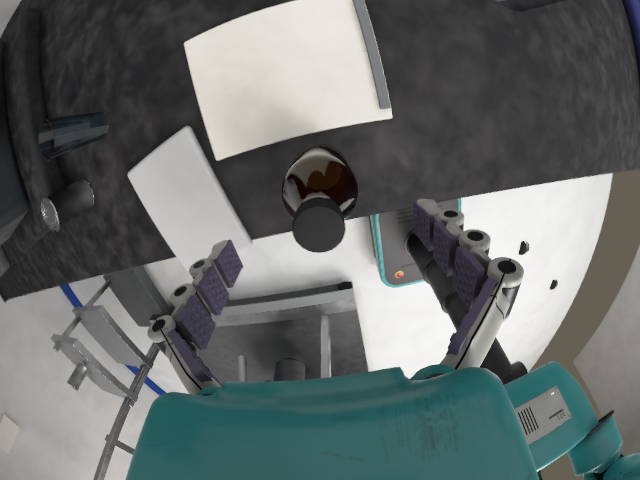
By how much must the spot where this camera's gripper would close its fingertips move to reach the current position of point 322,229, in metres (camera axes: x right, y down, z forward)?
(0.000, -0.005, 0.020)

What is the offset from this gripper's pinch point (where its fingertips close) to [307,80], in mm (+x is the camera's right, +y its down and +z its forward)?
(-18, -204, 117)

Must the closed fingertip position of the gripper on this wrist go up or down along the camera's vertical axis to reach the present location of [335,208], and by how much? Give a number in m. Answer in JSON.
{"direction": "up", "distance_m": 0.019}

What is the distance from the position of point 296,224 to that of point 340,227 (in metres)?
0.031

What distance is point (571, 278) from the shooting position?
165.0cm

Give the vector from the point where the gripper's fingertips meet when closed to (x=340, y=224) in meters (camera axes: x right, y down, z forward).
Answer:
(0.013, -0.008, 0.018)

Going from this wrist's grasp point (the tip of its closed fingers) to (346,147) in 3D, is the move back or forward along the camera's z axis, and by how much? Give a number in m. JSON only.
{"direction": "forward", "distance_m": 0.170}

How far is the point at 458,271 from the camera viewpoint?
0.301 ft

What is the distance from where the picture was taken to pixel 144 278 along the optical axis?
4.889 ft

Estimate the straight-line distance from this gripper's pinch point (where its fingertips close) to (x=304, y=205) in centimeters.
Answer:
3.3

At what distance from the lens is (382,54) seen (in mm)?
251

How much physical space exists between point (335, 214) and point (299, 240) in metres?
0.033

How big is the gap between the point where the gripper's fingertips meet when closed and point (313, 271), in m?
1.414

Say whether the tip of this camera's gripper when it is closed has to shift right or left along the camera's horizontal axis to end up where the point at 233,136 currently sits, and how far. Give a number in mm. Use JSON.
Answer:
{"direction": "left", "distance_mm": 122}

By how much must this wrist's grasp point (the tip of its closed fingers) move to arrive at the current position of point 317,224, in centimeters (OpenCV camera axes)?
(-0.3, -0.8, 1.8)

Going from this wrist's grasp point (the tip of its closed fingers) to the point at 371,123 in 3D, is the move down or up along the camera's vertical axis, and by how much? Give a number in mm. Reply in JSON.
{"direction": "up", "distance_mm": 157}

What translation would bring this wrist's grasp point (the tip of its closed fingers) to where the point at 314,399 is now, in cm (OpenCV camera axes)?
(-0.3, 3.4, -10.9)

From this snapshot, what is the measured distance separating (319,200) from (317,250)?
3.7cm

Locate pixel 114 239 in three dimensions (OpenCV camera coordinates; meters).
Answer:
(-0.449, -0.001, 0.395)

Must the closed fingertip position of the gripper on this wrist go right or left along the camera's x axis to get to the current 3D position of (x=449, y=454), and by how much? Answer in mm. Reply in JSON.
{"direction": "right", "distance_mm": 18}
